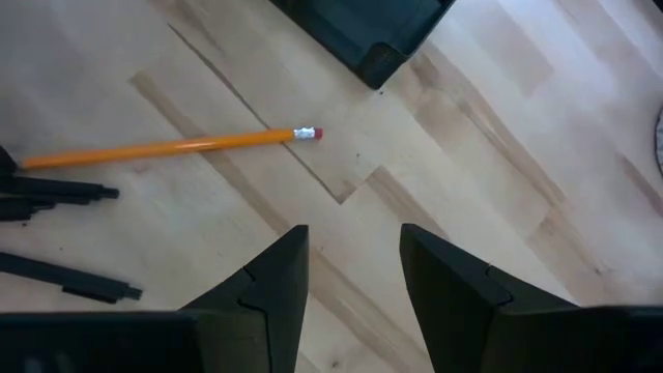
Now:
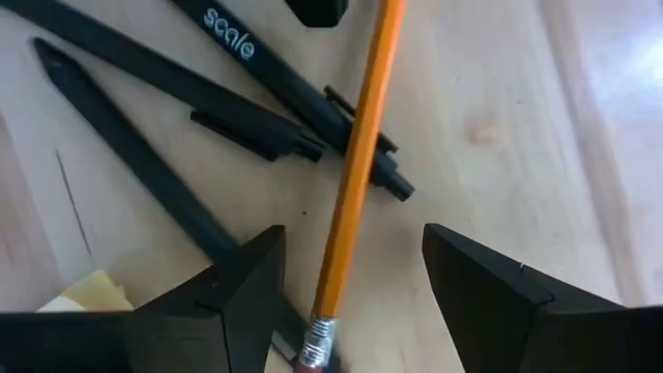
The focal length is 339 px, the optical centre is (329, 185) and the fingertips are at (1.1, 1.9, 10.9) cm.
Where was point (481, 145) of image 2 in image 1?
[144, 173]
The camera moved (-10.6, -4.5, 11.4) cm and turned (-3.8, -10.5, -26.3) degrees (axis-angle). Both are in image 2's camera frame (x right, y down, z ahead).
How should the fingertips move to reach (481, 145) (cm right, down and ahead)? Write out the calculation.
In image 1: (144, 173)
Lens distortion: small
With the camera's turn undone = (144, 173) rotated by (3.8, 10.5, 26.3) degrees = (242, 90)
Shift in x = 242 − 481 = -239 px
Pixels from centre = 242 − 329 = -87 px
Depth = (focal length × move right − pixels from centre × move ahead) / shift = (339 × (-10.6) − (-87) × 11.4) / (-239) = (-3593.4 − (-991.8)) / (-239) = -2601.6 / (-239) = 10.9 cm
Right of the camera = (x − centre x) × depth / focal length = (481 − 329) × 10.9 / 339 = 4.9 cm
Down from the camera = (y − centre y) × depth / focal length = (145 − 185) × 10.9 / 339 = -1.3 cm
From the fingertips = (right, down, depth) − fingertips = (4.9, -1.3, 10.9) − (1.1, 1.9, 10.9) = (3.8, -3.2, 0.0) cm
If I closed now, would that point be between the fingertips? no
